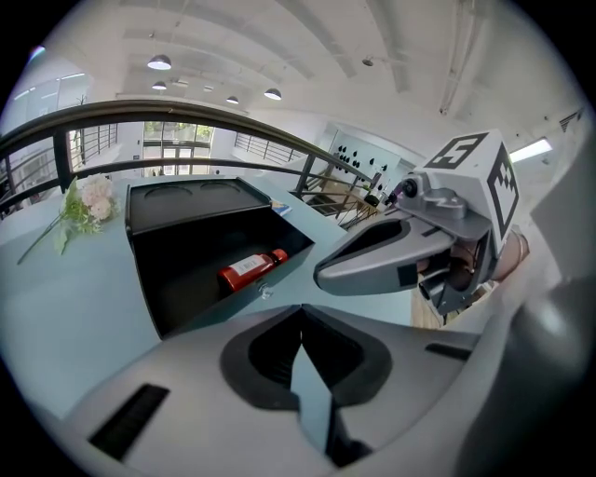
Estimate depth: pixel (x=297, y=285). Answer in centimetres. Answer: 23.6 centimetres
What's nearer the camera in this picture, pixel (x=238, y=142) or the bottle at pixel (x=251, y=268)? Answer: the bottle at pixel (x=251, y=268)
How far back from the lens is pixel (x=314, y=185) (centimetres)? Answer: 404.7 centimetres
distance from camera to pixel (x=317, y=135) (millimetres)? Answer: 4014 millimetres
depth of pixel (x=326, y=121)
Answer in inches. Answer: 144.0 inches
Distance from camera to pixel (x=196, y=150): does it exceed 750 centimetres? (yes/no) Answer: no
